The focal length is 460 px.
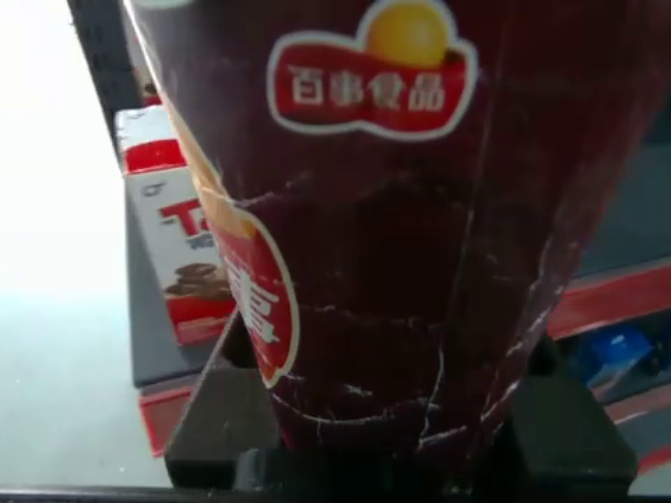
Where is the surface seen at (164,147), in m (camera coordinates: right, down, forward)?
(-0.078, -0.047, 0.211)

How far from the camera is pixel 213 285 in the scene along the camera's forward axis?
0.28 metres

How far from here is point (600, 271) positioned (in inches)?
15.64

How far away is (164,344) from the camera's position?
30.8 centimetres

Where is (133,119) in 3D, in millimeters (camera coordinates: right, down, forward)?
(-98, -64, 225)

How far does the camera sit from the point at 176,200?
22.3 centimetres

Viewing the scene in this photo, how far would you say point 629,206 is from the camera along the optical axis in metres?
0.47

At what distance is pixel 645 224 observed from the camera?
451 mm

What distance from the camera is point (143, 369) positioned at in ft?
0.98

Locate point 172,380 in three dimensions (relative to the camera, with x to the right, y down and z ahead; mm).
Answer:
(-105, 83, 296)

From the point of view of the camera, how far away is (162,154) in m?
0.21

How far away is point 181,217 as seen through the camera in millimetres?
231
